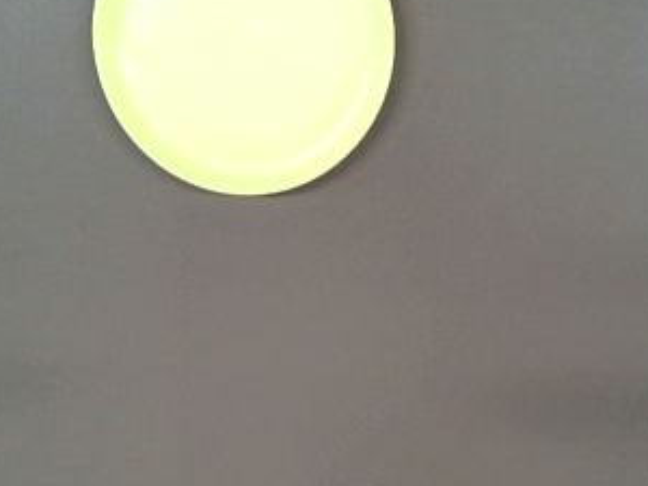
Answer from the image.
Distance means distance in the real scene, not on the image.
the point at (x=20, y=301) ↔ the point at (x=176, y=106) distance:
178 mm
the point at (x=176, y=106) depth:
549 mm
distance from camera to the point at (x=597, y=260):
556 mm
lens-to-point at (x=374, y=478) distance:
599 mm
